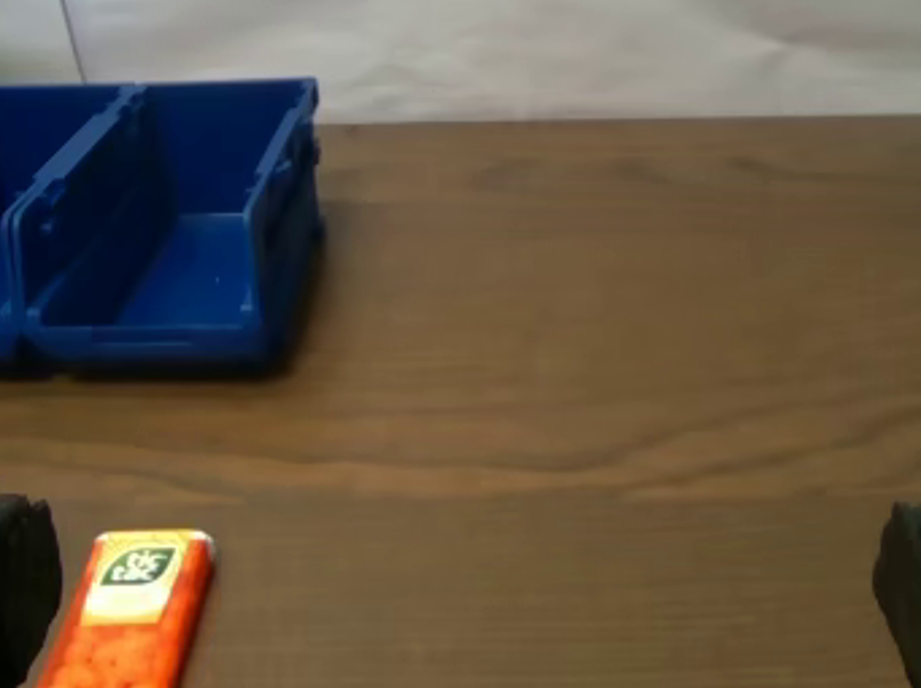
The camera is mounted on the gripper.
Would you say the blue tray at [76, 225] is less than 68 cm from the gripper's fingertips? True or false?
True.
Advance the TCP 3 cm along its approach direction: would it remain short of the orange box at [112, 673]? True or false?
True.
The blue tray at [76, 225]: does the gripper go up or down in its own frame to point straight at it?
Down.
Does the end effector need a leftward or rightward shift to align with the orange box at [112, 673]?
left
